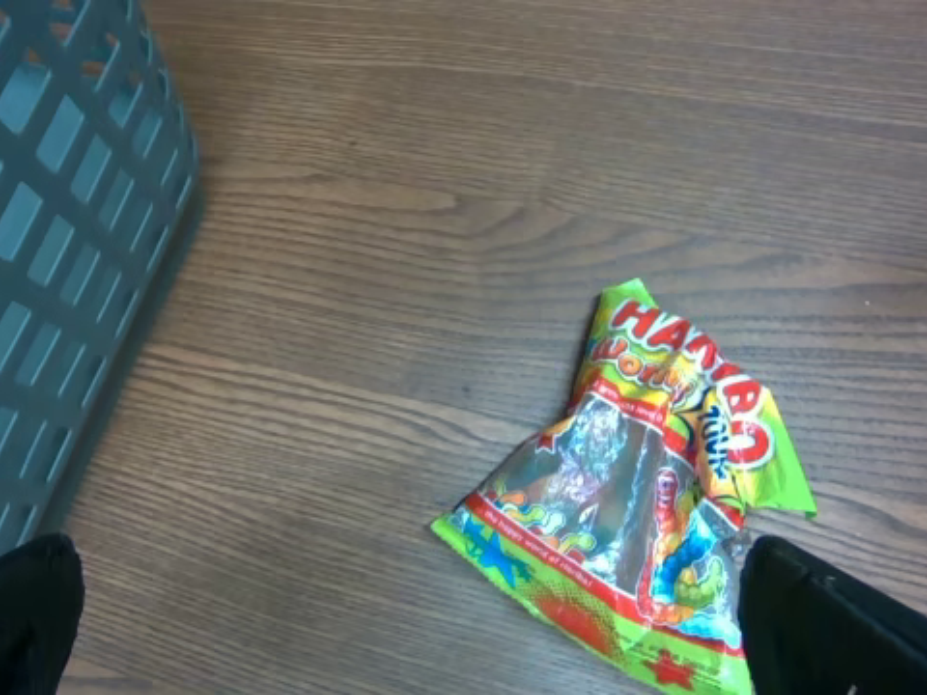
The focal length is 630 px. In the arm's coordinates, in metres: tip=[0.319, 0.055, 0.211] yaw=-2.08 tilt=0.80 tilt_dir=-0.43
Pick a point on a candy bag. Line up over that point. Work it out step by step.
Candy bag: at (599, 522)
Going straight down, the gripper lands at: (434, 570)
Gap right in the picture ≈ 0.070 m
Gap up in the picture ≈ 0.020 m
Picture right, in the arm's axes = (cos(yaw), sin(yaw)) = (cos(-2.08), sin(-2.08)) = (-0.487, -0.873)
Picture up, in the arm's axes = (-sin(yaw), cos(yaw)) = (0.873, -0.487)
Move = gap right × picture right + gap up × picture up = 0.070 × (-0.487, -0.873) + 0.020 × (0.873, -0.487) = (-0.017, -0.071) m
Target = tip + move = (0.319, 0.055) + (-0.017, -0.071) = (0.302, -0.016) m
Distance to move = √((-0.017)² + (-0.071)²) = 0.073 m
Already lined up (within 0.02 m)? 0.073 ≥ 0.02, so no
